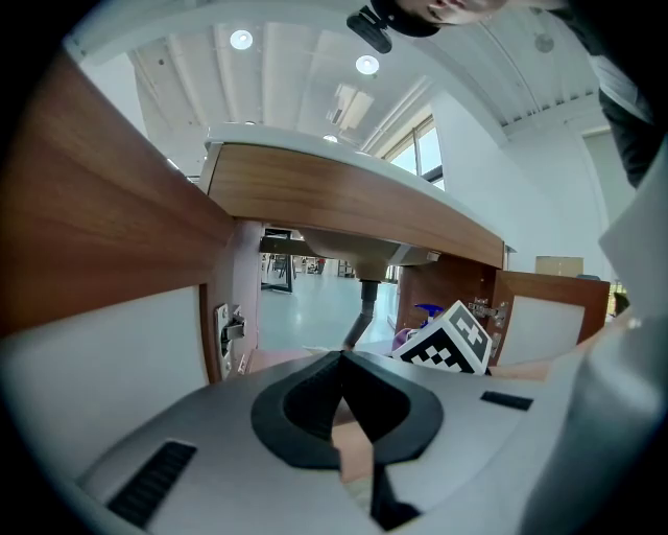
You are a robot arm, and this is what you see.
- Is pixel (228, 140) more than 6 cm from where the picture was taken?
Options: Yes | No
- Yes
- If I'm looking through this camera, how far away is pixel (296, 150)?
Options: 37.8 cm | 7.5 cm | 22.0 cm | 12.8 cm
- 12.8 cm
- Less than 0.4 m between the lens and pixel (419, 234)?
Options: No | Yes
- Yes
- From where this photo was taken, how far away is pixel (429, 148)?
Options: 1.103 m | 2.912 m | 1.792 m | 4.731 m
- 2.912 m
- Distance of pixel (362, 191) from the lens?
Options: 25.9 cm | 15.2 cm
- 15.2 cm
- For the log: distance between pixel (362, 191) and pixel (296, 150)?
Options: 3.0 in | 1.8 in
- 3.0 in
